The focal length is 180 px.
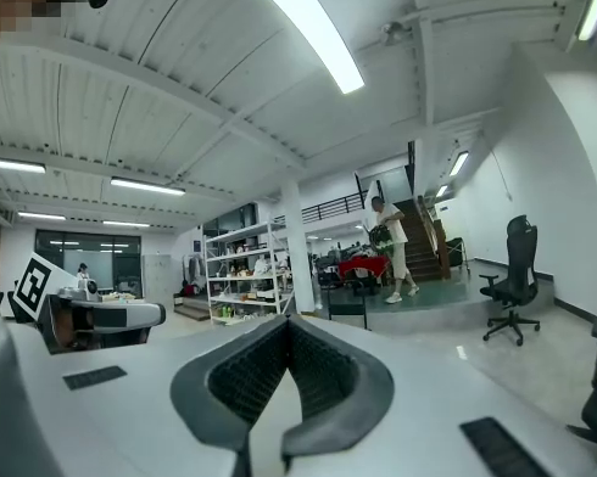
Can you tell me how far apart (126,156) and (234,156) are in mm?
1648

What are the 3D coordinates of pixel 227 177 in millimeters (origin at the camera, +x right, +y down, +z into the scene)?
(-1332, -1145, 3191)

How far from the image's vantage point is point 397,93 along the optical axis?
1.635 m

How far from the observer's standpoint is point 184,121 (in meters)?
1.652

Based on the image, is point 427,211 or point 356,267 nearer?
point 356,267

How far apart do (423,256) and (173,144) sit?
5562 mm

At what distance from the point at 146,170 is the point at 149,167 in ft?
0.492

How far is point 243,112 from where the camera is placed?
65.66 inches

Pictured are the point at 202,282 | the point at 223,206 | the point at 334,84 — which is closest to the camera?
the point at 334,84

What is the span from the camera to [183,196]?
363.1 centimetres

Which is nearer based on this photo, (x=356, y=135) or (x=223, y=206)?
(x=356, y=135)

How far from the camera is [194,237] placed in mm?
6241

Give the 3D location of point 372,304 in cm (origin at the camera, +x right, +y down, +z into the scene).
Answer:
(122.3, 110.9, 289.7)

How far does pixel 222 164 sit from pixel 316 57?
2.152 m

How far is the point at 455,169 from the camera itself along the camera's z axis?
9.956 feet

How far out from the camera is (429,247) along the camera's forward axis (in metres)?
4.323

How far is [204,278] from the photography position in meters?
6.250

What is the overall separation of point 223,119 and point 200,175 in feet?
5.428

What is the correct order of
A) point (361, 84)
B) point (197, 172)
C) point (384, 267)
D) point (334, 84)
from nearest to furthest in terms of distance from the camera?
1. point (361, 84)
2. point (334, 84)
3. point (197, 172)
4. point (384, 267)

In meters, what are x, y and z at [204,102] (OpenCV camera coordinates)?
(-0.918, -1.322, 1.407)

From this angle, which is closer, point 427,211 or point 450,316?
point 450,316

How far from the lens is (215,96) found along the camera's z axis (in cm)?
144.4

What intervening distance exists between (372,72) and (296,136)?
4.169ft
